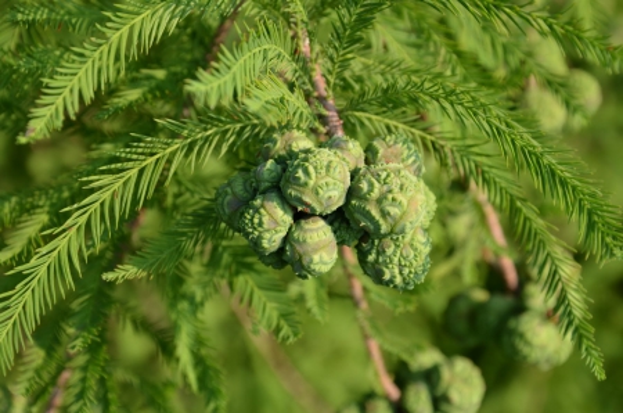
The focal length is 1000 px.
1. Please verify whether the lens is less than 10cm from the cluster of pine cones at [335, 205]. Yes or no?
no
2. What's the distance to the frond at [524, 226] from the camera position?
30.4cm.
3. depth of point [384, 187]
Estimated at 26.0cm.
